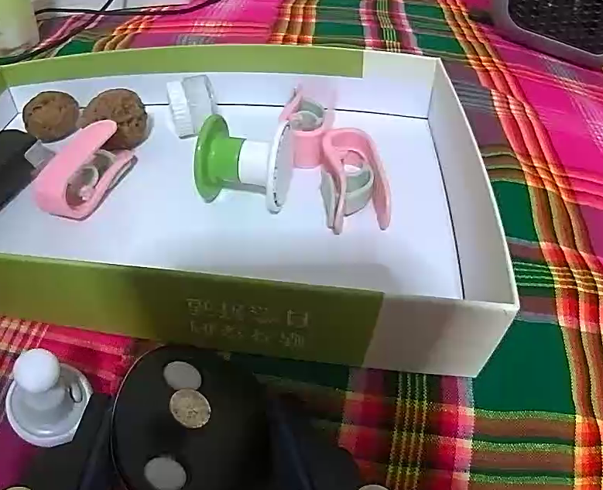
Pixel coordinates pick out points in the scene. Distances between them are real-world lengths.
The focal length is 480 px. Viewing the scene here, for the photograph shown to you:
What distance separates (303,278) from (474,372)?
6.4 centimetres

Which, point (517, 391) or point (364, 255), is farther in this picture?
point (364, 255)

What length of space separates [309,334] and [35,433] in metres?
0.08

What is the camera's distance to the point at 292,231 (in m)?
0.17

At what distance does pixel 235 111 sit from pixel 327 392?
15.3 cm

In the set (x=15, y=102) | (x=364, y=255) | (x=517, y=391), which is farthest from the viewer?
(x=15, y=102)

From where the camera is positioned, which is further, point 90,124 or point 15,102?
point 15,102

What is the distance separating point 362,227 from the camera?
0.18m

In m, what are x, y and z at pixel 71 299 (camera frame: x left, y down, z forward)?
(0.067, 0.016, 0.127)

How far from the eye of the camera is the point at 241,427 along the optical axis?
0.11 metres

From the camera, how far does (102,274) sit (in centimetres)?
11.6

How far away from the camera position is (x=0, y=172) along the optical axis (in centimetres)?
17.0

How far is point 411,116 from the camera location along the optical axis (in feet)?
0.76

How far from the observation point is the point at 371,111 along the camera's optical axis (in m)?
0.23

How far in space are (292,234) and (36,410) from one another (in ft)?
0.35

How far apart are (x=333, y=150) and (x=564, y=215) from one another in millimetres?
109

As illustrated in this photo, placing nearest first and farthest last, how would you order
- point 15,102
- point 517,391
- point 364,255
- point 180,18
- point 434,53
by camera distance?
point 517,391
point 364,255
point 15,102
point 434,53
point 180,18

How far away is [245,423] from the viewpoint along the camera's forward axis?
0.353ft

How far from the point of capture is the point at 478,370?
131 mm

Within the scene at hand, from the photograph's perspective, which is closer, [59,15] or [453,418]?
[453,418]

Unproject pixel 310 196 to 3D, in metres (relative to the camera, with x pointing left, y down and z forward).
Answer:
(-0.004, -0.019, 0.189)

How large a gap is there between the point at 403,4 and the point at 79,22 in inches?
11.46

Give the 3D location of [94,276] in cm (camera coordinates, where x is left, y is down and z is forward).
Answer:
(5.5, 0.8, 11.7)
